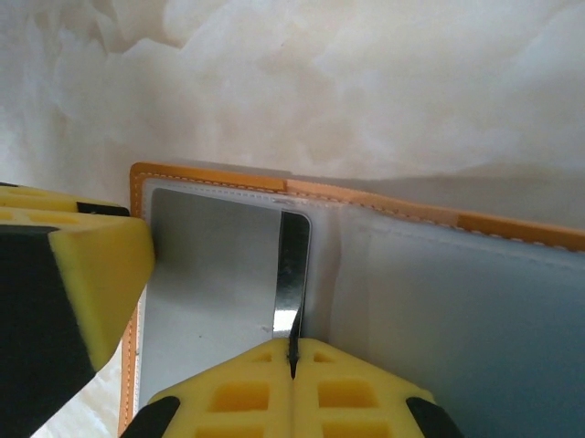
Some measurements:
Relative to the camera, the point at <37, 156> sits at a depth of 151 millimetres.
Weighing the point at <124, 48> against the point at <124, 256> for camera distance, the nearer is the point at <124, 256>.
The point at <418, 113> lies at roughly 76 millimetres from the camera.
